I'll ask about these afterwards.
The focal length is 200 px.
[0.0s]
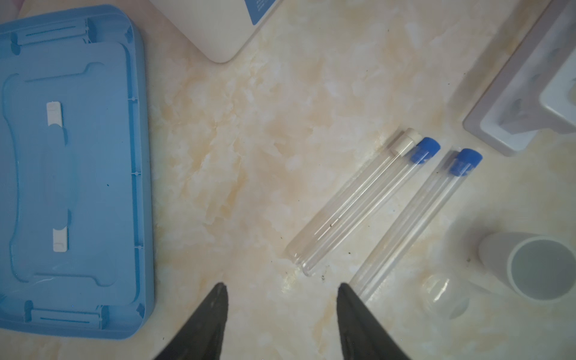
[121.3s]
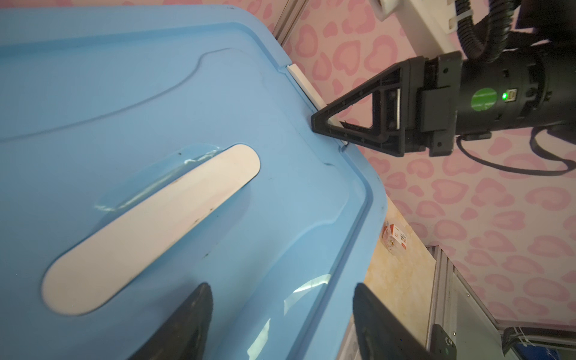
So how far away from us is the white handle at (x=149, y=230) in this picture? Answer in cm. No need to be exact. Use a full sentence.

The white handle at (x=149, y=230) is at a depth of 9 centimetres.

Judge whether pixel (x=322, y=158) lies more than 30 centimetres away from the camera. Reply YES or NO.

NO.

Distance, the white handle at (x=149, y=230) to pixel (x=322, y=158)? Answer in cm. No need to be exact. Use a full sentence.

The actual distance between the white handle at (x=149, y=230) and pixel (x=322, y=158) is close to 14 centimetres.

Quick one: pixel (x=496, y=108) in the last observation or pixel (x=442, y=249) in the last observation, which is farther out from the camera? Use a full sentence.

Between pixel (x=442, y=249) in the last observation and pixel (x=496, y=108) in the last observation, the object deeper in the scene is pixel (x=442, y=249) in the last observation.

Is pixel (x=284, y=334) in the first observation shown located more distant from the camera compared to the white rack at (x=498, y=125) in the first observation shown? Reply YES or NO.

YES.

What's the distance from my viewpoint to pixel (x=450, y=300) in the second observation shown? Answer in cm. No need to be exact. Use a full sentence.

Pixel (x=450, y=300) in the second observation shown has a depth from the camera of 52 centimetres.

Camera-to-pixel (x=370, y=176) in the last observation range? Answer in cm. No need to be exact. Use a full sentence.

The estimated depth of pixel (x=370, y=176) in the last observation from the camera is 20 centimetres.

